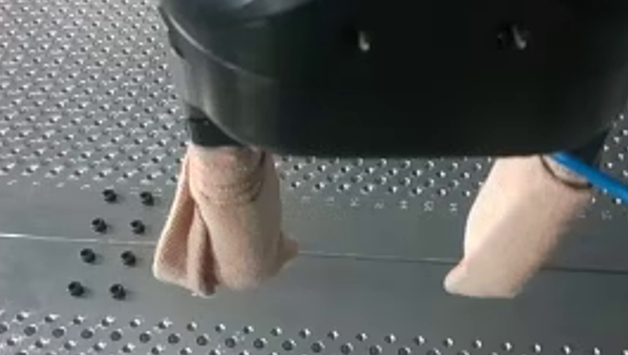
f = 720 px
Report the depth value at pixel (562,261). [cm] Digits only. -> 53.5
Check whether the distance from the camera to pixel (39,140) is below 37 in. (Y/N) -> Y
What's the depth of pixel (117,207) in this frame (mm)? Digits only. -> 577
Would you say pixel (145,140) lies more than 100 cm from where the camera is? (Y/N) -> N
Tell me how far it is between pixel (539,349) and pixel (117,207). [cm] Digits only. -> 33.8
